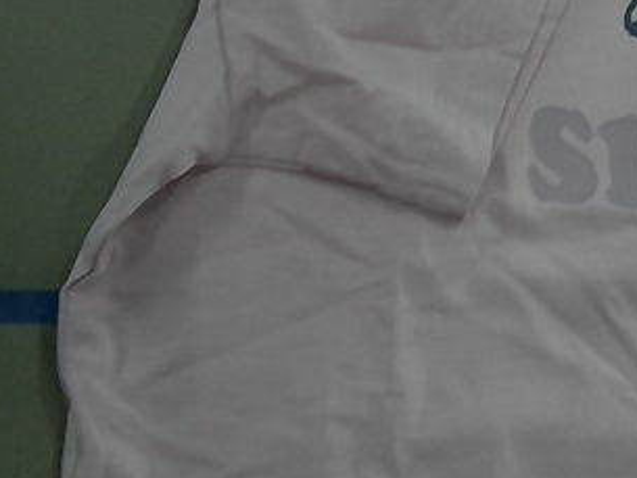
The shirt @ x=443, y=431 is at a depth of 29 centimetres.
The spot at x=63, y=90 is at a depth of 30 centimetres.
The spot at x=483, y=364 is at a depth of 30 centimetres.
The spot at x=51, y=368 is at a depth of 28 centimetres.
